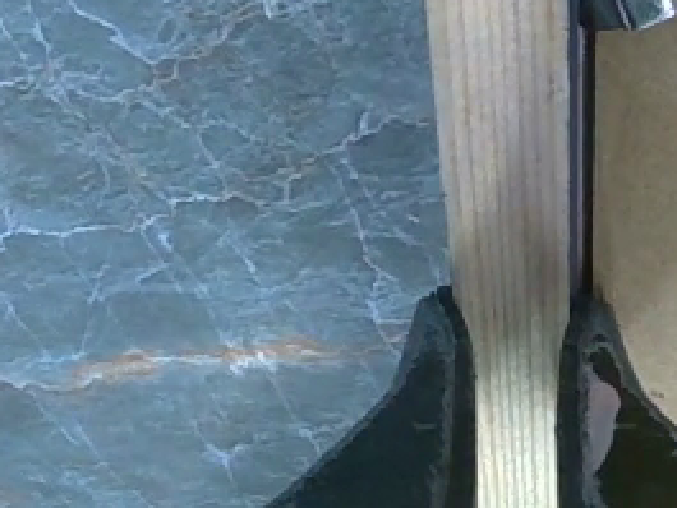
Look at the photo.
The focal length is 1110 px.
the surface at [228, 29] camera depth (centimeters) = 15
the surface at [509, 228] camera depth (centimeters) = 12
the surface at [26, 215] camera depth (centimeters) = 18
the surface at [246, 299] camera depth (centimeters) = 18
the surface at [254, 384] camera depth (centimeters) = 20
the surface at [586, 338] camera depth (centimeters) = 12
